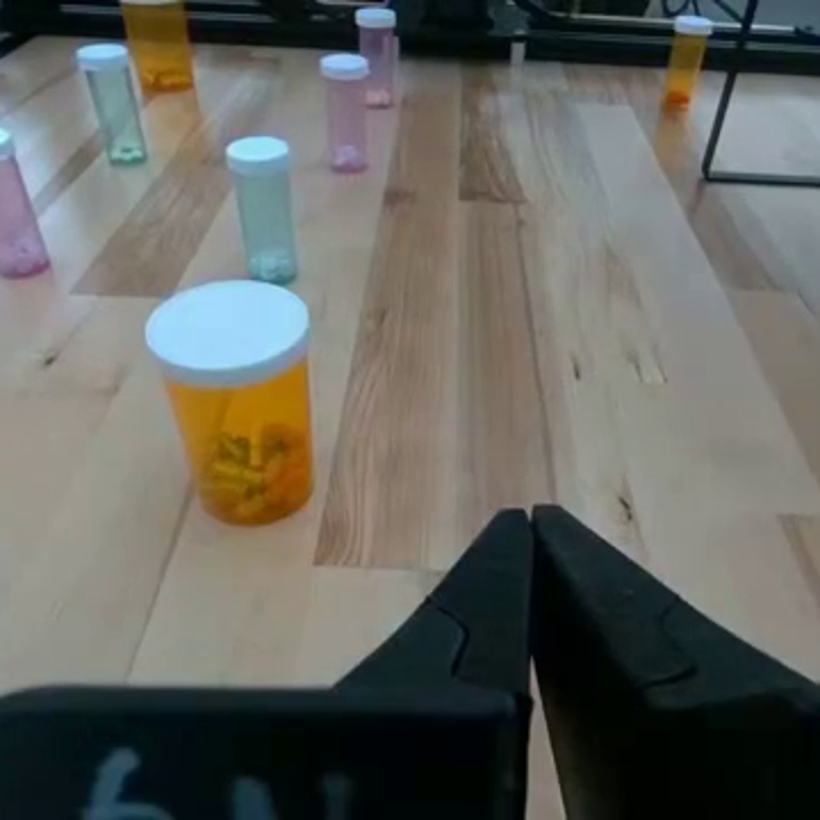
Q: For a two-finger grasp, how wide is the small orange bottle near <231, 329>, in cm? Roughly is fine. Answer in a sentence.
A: The real width of the small orange bottle near <231, 329> is roughly 4 centimeters.
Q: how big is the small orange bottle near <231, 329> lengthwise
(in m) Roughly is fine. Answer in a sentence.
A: At its longest, the small orange bottle near <231, 329> measures roughly 0.08 meters.
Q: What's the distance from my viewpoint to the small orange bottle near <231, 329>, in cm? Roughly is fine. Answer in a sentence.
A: The z-distance from the camera to the small orange bottle near <231, 329> is 21 centimeters.
